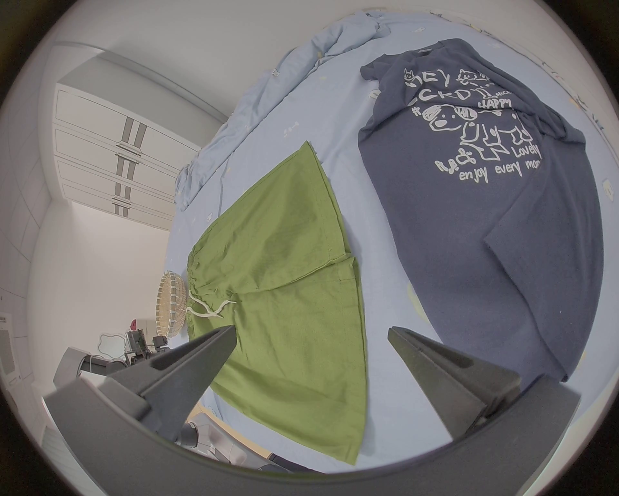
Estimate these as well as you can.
* **distance between the surface at 367,247 and the surface at 428,127:** 7.8 in
* **distance between the surface at 286,113 and the surface at 164,215:** 82.3 in
* **distance between the surface at 425,132 and the surface at 349,139:** 4.8 in
